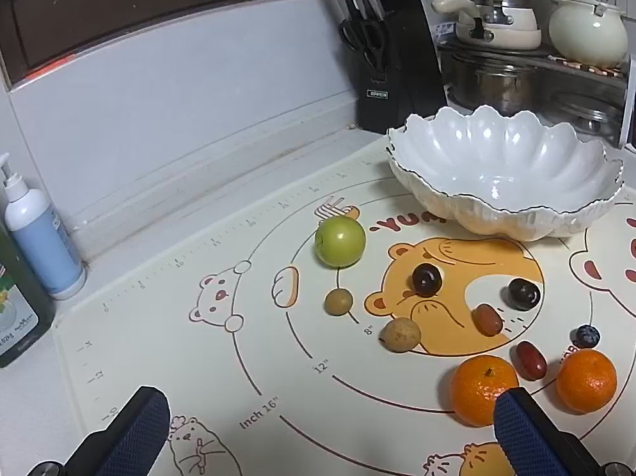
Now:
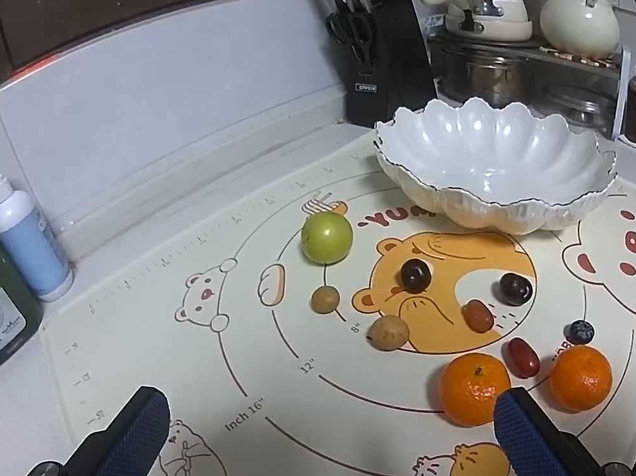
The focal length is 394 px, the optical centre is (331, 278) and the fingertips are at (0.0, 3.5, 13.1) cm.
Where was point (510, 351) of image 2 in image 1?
[519, 353]
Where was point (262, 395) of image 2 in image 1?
[276, 394]
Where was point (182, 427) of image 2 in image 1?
[197, 424]
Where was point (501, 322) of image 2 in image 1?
[510, 326]
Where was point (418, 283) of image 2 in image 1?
[429, 287]
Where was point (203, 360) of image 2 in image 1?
[217, 359]
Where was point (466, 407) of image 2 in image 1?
[476, 406]
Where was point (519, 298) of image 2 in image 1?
[527, 302]
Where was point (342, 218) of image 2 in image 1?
[355, 223]
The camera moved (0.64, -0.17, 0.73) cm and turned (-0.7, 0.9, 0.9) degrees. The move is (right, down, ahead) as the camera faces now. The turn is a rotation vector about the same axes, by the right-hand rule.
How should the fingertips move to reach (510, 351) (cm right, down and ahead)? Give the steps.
Same point in image 1: (519, 353)
Lens distortion: too large to triangulate
Estimated depth ≈ 26.0 cm
Right of the camera ≈ 13.0 cm
Down from the camera ≈ 5.3 cm
Offset = (right, down, depth) − fingertips = (13.0, 5.3, 26.0) − (0.0, 3.5, 13.1) = (13.0, 1.8, 12.9) cm
Is that point where the fingertips would close? no
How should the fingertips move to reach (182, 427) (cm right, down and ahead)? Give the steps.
Same point in image 1: (197, 424)
Lens distortion: too large to triangulate
Estimated depth ≈ 25.9 cm
Right of the camera ≈ -10.9 cm
Down from the camera ≈ 10.9 cm
Offset = (right, down, depth) − fingertips = (-10.9, 10.9, 25.9) − (0.0, 3.5, 13.1) = (-10.9, 7.4, 12.8) cm
Is that point where the fingertips would close? no
